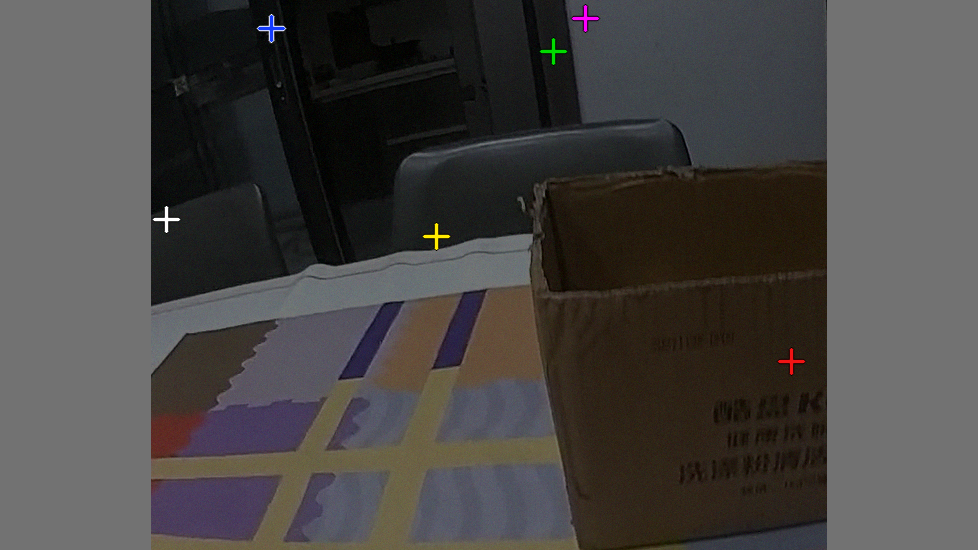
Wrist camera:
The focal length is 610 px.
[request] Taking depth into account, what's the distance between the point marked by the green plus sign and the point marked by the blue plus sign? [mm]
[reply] My estimate is 745 mm.
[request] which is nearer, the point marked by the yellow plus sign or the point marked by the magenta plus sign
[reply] The point marked by the yellow plus sign sits closer.
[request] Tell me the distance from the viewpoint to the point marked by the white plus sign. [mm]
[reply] Roughly 911 mm.
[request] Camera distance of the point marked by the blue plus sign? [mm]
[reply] About 1466 mm.
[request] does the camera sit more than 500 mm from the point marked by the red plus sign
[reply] no
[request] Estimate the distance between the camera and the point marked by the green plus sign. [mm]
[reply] Somewhere near 1323 mm.
